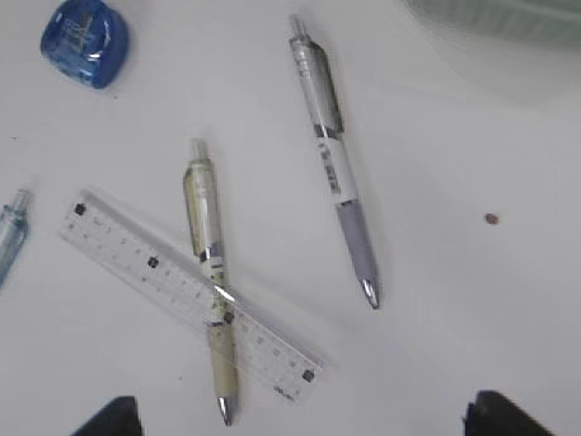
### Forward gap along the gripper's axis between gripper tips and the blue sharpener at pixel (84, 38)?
around 9.3 in

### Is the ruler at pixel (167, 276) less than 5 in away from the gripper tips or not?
no

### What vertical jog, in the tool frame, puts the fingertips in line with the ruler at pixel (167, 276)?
down 2.4 in

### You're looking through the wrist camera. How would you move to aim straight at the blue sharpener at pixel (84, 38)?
left 4.0 in and up 2.1 in

